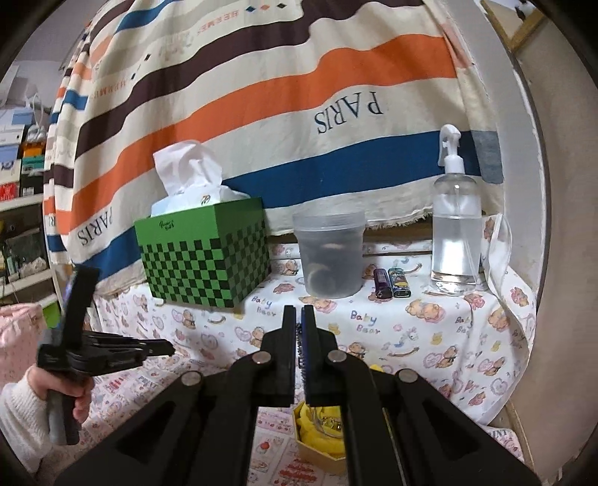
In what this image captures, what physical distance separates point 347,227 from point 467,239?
0.161 metres

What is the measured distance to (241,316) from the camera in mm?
302

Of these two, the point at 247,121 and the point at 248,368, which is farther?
the point at 247,121

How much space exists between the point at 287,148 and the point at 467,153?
0.254m

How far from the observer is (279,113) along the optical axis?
0.984 ft

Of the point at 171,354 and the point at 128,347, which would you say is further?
the point at 171,354

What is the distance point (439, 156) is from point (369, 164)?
10.6 centimetres

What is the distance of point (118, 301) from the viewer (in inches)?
16.39

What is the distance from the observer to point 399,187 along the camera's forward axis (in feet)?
0.886

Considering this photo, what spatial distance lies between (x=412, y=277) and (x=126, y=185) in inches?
19.73

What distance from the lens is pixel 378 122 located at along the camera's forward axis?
0.799 ft

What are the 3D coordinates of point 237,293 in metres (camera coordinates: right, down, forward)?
(-0.078, 0.054, 0.289)

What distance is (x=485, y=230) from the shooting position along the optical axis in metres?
0.226

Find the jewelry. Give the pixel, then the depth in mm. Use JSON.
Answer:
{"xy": [329, 423], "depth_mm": 214}

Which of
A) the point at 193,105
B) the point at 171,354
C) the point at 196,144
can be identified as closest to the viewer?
the point at 171,354

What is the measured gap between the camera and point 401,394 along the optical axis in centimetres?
5.6

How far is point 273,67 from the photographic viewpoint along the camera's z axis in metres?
0.272

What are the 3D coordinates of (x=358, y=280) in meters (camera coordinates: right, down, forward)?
(0.078, 0.037, 0.286)
